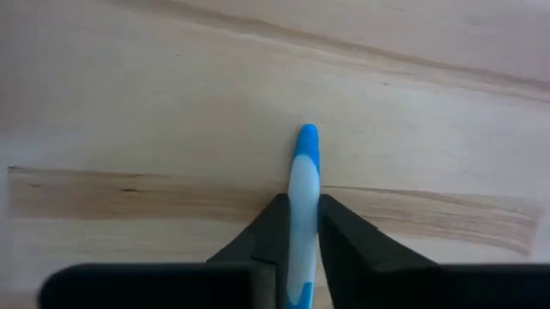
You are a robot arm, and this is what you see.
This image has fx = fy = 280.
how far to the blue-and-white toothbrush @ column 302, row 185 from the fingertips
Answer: 0.9 centimeters.
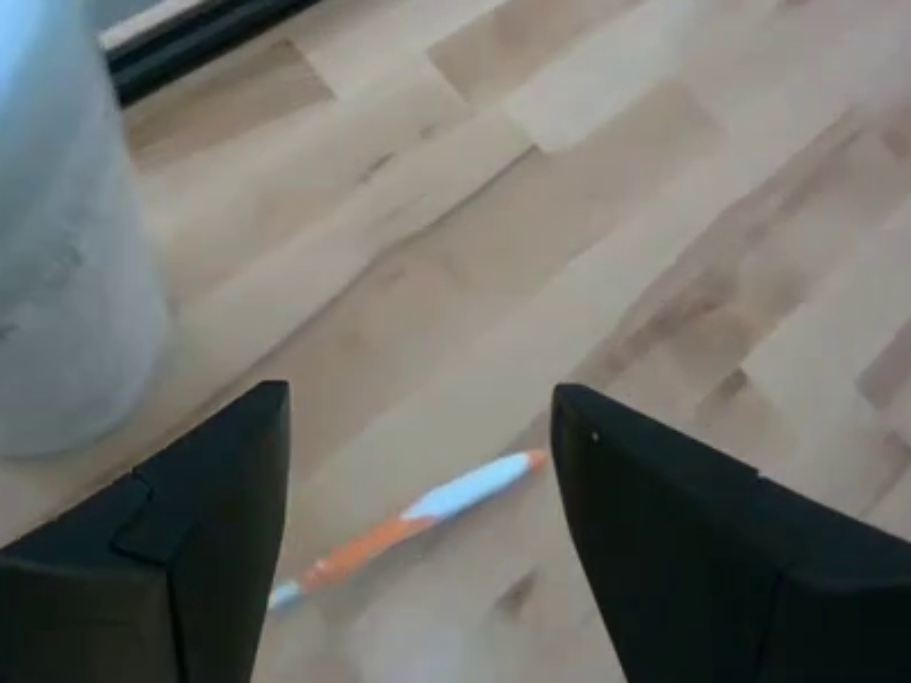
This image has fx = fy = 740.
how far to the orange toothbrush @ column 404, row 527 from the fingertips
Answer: 20.5 centimeters.
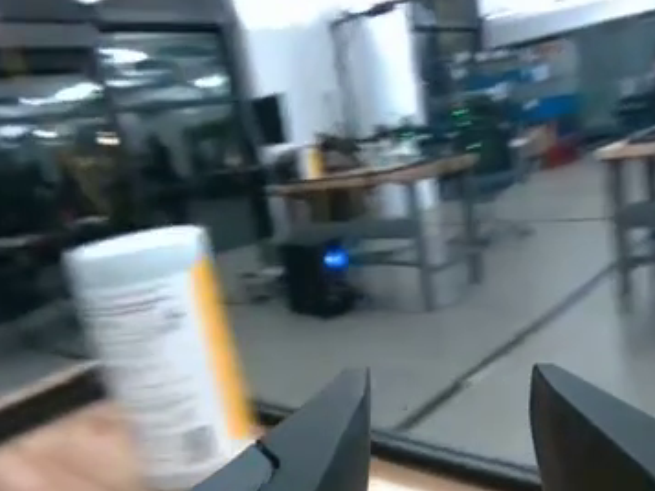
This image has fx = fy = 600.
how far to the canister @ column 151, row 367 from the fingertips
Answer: 42.1 centimeters.
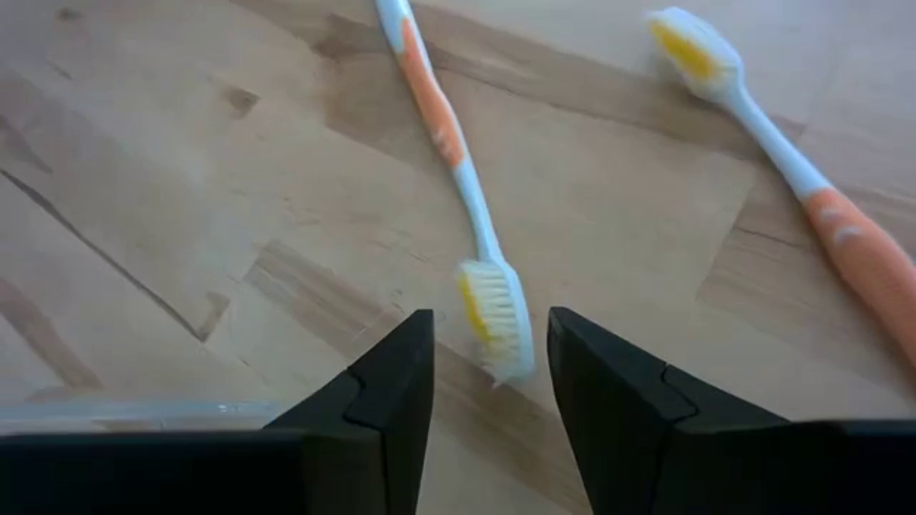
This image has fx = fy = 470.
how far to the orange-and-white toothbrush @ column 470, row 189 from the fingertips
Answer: 5.5 centimeters.
